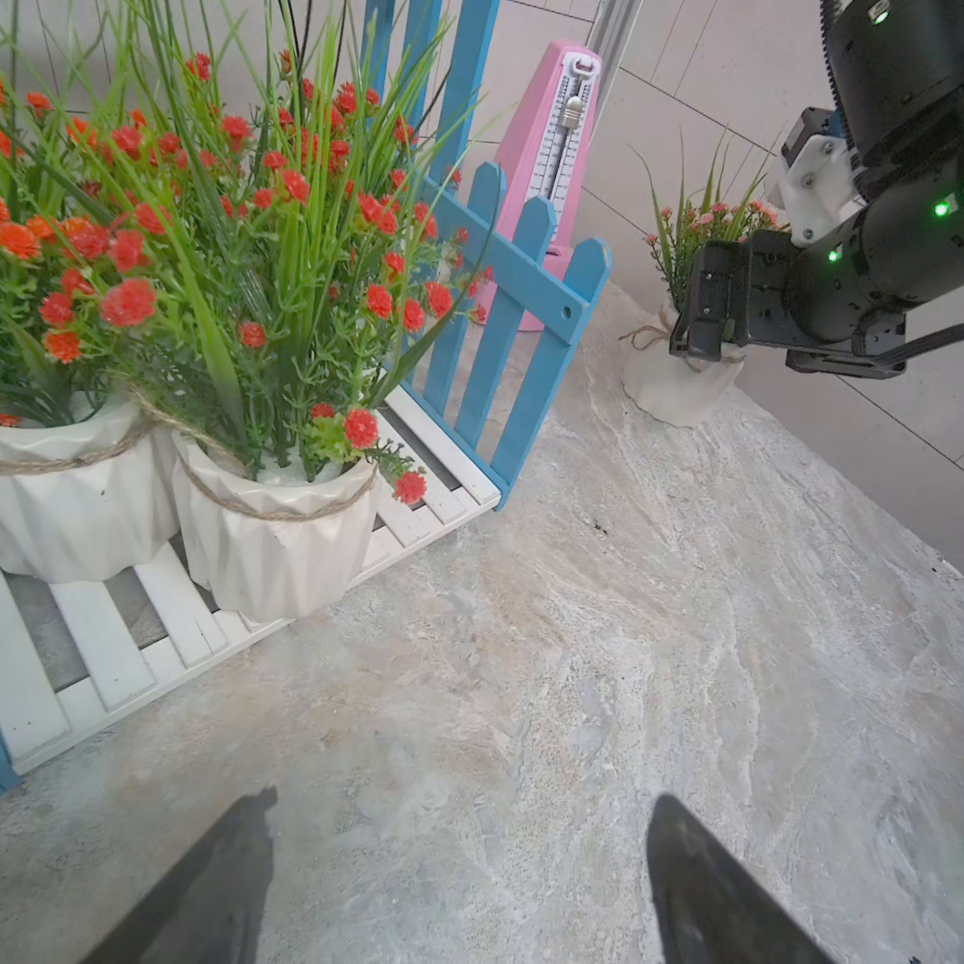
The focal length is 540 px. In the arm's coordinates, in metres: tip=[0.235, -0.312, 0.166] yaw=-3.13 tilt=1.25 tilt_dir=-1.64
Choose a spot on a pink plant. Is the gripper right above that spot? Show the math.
Pink plant: pixel (677, 392)
Where the gripper would land: (360, 935)
Gap right in the picture ≈ 0.216 m
Gap up in the picture ≈ 0.348 m
Picture right, in the arm's axes = (cos(yaw), sin(yaw)) = (cos(-3.13), sin(-3.13)) = (-1.000, -0.012)
Picture up, in the arm's axes = (-sin(yaw), cos(yaw)) = (0.012, -1.000)
Move = gap right × picture right + gap up × picture up = 0.216 × (-1.000, -0.012) + 0.348 × (0.012, -1.000) = (-0.212, -0.351) m
Goal = tip + move = (0.235, -0.312) + (-0.212, -0.351) = (0.023, -0.663) m
Length of the move = √((-0.212)² + (-0.351)²) = 0.410 m
Lined up (within 0.02 m)? 0.410 ≥ 0.02, so no
